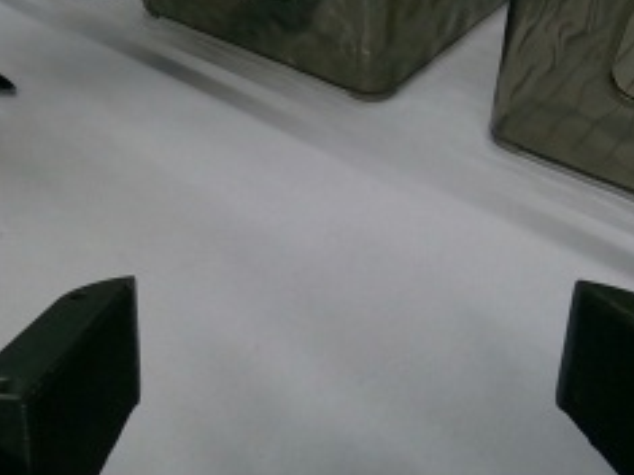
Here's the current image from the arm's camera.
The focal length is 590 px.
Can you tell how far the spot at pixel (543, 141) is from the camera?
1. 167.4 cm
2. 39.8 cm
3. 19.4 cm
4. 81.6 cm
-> 3.
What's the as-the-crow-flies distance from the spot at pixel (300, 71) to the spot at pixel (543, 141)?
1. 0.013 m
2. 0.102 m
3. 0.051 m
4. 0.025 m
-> 2.
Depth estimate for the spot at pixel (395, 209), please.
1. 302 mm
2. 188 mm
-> 2.
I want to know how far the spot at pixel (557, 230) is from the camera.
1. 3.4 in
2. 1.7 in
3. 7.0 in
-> 3.
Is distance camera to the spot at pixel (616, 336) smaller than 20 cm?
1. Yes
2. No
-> 1.
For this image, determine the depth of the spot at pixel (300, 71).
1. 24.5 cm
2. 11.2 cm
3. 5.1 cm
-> 1.
